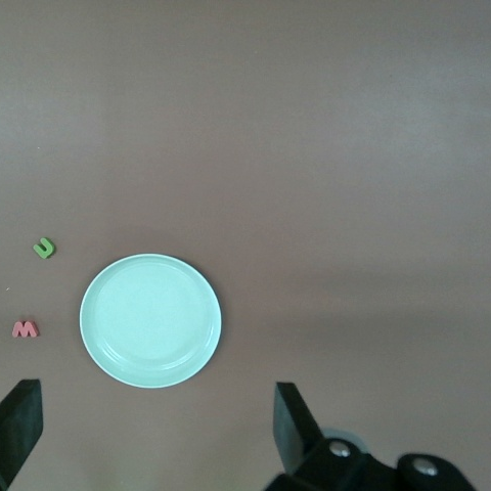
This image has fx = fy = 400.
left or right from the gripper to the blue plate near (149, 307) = left
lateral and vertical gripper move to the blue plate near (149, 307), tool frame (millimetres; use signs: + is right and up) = (-40, -74)
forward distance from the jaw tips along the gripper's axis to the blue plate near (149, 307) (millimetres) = 401
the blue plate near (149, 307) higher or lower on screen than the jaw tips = higher
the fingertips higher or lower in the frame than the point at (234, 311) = lower
